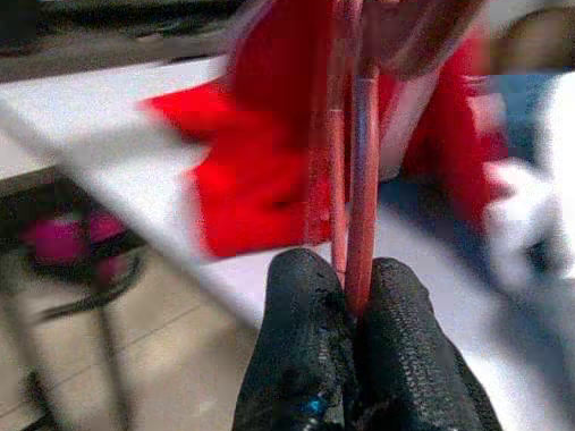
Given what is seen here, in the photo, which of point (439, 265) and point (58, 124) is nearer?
point (439, 265)

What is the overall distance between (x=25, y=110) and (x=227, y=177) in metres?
0.27

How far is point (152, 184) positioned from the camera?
0.38 m

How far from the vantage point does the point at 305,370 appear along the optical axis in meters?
0.06

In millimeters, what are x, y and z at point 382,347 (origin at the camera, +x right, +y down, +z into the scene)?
(14, 19, 65)

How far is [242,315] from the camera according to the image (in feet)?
0.90

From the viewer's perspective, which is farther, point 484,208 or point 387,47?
point 484,208

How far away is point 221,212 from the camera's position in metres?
0.33

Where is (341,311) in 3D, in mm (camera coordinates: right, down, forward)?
(9, 15, 72)

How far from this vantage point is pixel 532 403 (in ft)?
0.75

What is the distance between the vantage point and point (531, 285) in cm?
27.2

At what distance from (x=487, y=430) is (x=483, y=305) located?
0.814 ft

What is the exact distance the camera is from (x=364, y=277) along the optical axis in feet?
0.25

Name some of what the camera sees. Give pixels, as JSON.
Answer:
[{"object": "red wire hanger", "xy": [352, 148]}]

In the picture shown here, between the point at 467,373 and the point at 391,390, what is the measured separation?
13 mm

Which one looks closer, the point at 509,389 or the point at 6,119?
the point at 509,389

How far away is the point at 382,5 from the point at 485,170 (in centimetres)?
23.9

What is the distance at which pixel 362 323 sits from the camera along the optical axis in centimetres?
7.4
